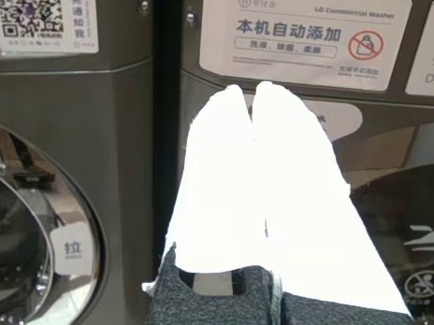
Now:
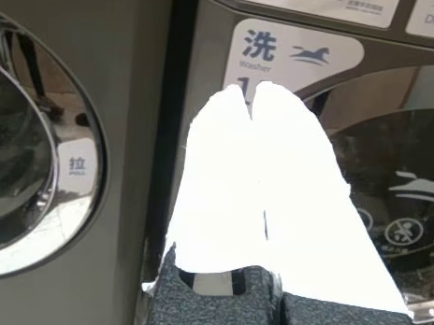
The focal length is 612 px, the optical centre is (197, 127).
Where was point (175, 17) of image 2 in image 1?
[158, 92]
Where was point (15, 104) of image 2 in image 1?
[1, 196]
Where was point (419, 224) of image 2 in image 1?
out of view
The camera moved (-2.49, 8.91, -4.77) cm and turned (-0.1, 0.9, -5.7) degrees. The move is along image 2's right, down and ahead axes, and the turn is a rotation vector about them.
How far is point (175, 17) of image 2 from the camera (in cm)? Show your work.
In image 1: (158, 92)
Lens distortion: small
With the camera's turn undone = (158, 92) rotated by (0.1, -0.9, 5.7) degrees = (152, 87)
Shift in y = 87 - 17 = 70 px
Pixels from centre = 87 - 127 = -40 px
Depth = (focal length * move down - pixels from centre * move ahead) / shift = (612 * 8.91 - (-40) * (-4.77)) / 70 = (5452.92 - 190.8) / 70 = 5262.12 / 70 = 75.2 cm
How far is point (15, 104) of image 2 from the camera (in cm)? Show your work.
In image 1: (1, 196)
Lens distortion: small
With the camera's turn undone = (1, 196) rotated by (0.1, -0.9, 5.7) degrees = (-15, 175)
Shift in y = 175 - 104 = 71 px
Pixels from centre = 175 - 127 = 48 px
Depth = (focal length * move down - pixels from centre * move ahead) / shift = (612 * 8.91 - 48 * (-4.77)) / 71 = (5452.92 - (-228.96)) / 71 = 5681.88 / 71 = 80.0 cm
